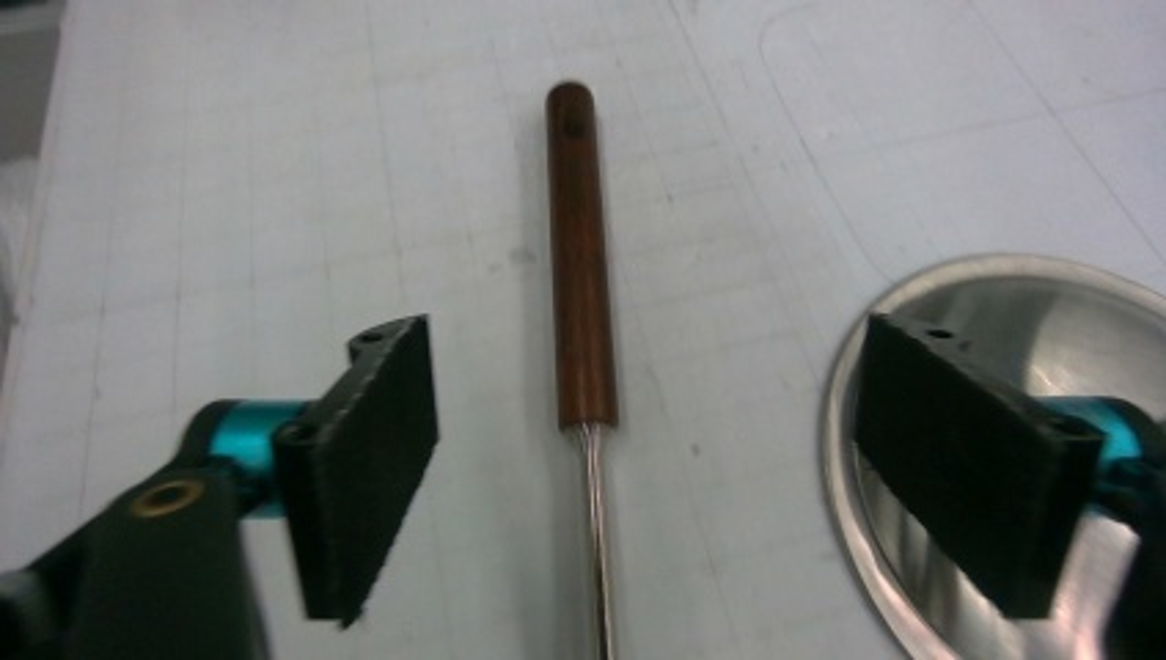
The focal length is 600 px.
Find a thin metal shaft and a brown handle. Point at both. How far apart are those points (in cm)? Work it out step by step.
Thin metal shaft: at (589, 433), depth ≈ 16.6 cm
Brown handle: at (584, 356), depth ≈ 16.7 cm
Difference in the image plane ≈ 2.1 cm
Depth difference = 16.7 - 16.6 = 0.1 cm
Total distance = √(difference in the image plane² + depth difference²) = √(2.1² + 0.1²) = 2.1 cm
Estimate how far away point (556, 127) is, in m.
0.203
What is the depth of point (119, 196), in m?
0.204
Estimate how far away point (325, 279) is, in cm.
19.1
